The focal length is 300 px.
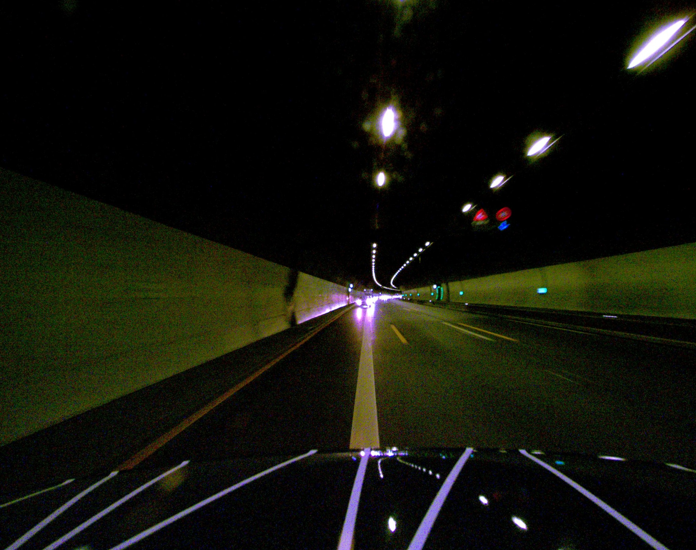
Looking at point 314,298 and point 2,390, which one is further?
point 314,298

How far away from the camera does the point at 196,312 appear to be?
7.53 m

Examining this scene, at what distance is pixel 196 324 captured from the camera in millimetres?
7448

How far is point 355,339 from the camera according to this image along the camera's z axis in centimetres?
1125

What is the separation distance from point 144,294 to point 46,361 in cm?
194

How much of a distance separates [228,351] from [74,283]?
14.5ft

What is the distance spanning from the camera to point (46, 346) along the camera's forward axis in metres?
4.11

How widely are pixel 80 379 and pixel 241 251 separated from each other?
5.64 m

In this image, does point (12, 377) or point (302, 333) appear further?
point (302, 333)

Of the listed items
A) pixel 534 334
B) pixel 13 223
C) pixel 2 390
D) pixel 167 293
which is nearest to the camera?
pixel 2 390

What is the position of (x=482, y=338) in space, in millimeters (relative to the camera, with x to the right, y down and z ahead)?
(4641, 2200, 9942)

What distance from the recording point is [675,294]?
11.6 m

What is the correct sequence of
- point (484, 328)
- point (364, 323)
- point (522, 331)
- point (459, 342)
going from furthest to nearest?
point (364, 323), point (484, 328), point (522, 331), point (459, 342)

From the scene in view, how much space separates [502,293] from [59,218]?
30.3 metres

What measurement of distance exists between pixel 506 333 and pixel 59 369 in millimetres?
12014

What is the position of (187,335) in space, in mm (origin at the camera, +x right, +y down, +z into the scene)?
(-3595, 1401, 7021)

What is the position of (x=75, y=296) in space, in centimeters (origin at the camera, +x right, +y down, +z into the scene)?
(-385, 33, 457)

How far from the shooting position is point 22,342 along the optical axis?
12.6 ft

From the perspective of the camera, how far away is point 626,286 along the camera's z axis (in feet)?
46.3

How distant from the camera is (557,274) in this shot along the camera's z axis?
769 inches

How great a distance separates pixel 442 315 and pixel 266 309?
1291 centimetres

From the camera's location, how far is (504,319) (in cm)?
1565
